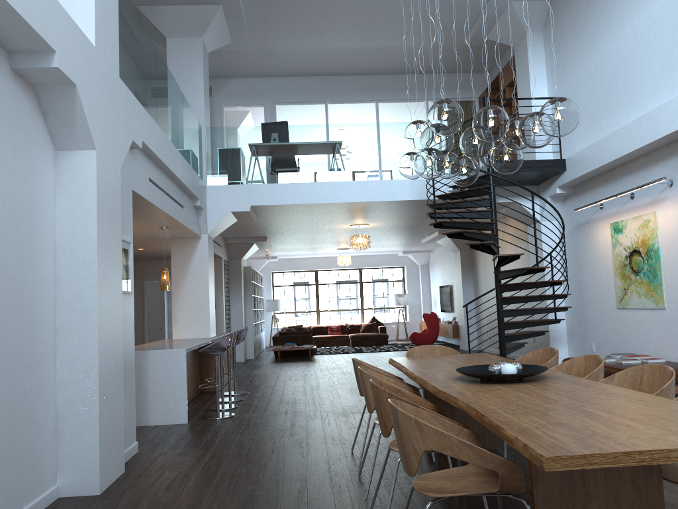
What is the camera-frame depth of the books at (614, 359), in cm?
723.7
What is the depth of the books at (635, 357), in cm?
729.9
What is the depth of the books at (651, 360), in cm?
696.9
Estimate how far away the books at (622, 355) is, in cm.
761.7
